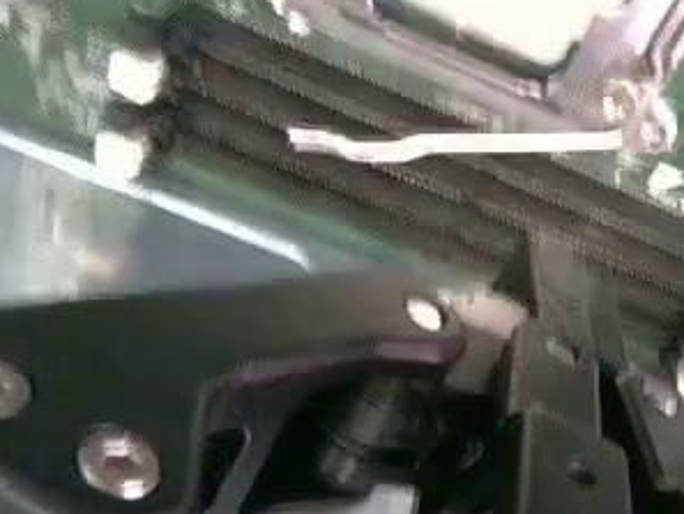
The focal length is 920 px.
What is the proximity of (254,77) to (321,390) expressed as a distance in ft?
0.398

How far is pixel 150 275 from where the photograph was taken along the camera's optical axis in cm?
21.4

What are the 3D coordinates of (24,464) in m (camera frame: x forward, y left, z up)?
(0.070, 0.023, -0.015)

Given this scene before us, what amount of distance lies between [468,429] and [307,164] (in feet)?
0.400

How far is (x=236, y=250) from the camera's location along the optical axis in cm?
22.8

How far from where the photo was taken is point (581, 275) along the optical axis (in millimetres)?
145

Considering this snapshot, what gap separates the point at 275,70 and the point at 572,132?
6.7 cm

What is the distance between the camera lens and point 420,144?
0.700ft

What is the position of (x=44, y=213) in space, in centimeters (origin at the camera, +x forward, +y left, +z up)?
(21.8, 6.5, 0.9)

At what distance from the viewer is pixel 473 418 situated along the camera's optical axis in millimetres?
112

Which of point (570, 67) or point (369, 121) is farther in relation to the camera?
point (369, 121)

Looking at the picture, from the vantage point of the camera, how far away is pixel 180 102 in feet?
0.716

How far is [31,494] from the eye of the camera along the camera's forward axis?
6.9 centimetres

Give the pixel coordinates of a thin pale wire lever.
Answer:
(450,144)

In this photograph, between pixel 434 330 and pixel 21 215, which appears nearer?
pixel 434 330

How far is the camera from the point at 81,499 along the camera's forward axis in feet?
0.228

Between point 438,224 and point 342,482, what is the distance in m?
0.124

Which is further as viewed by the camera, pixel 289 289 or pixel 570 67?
pixel 570 67
